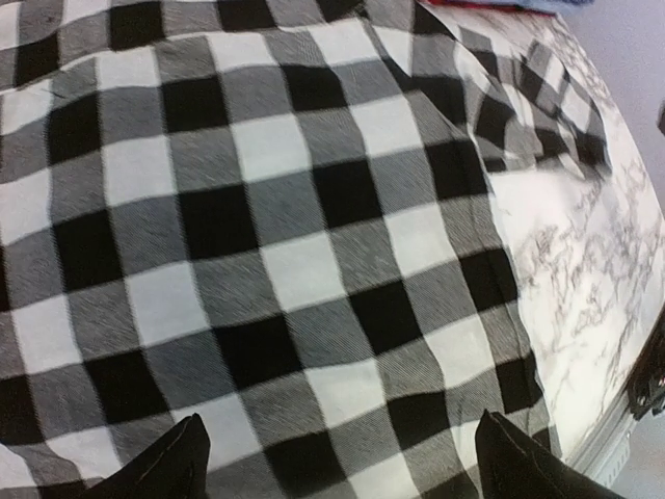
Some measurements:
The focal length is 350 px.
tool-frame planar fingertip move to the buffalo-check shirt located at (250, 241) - 0.05 m to the left and 0.02 m up
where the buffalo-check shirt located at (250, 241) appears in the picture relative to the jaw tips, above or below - above
